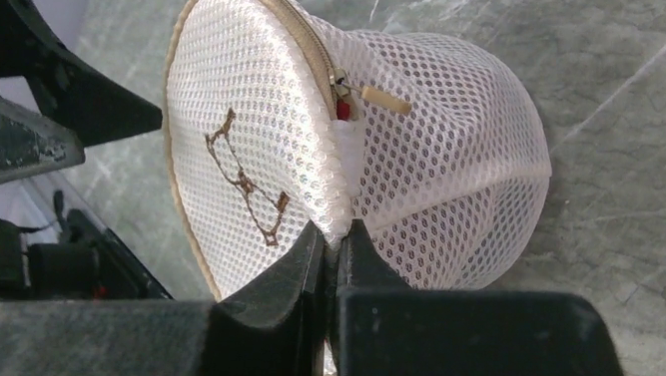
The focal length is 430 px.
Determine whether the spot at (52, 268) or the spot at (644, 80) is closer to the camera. The spot at (644, 80)
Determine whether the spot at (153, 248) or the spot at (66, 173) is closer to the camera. The spot at (153, 248)
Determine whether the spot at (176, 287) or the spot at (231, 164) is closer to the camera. The spot at (231, 164)
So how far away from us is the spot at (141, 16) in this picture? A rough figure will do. 522 millimeters
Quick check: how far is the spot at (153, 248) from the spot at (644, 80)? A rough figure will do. 432 millimeters
